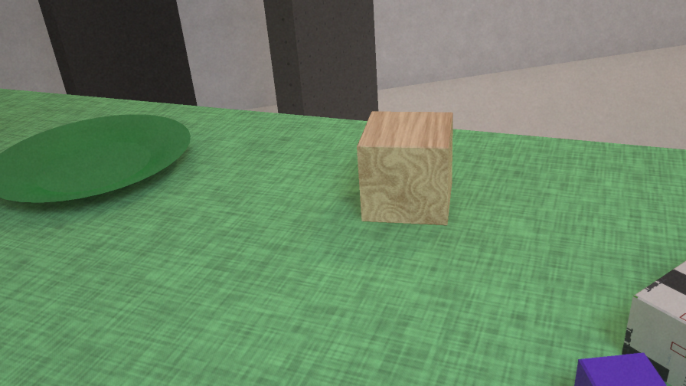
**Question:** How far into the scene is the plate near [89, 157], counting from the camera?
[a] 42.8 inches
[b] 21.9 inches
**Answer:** b

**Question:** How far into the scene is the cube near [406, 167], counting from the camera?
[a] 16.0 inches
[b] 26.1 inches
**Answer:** a

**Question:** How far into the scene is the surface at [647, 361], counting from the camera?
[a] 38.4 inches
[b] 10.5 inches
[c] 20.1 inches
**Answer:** b

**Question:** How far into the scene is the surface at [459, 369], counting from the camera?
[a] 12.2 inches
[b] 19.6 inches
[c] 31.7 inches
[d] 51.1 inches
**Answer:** a

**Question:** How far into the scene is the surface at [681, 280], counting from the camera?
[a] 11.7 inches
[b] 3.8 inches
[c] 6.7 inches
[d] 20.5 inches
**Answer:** a

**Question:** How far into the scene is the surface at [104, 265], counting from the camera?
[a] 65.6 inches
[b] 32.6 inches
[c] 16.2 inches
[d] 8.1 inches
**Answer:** c

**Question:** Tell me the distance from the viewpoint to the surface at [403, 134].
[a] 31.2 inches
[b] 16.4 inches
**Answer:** b

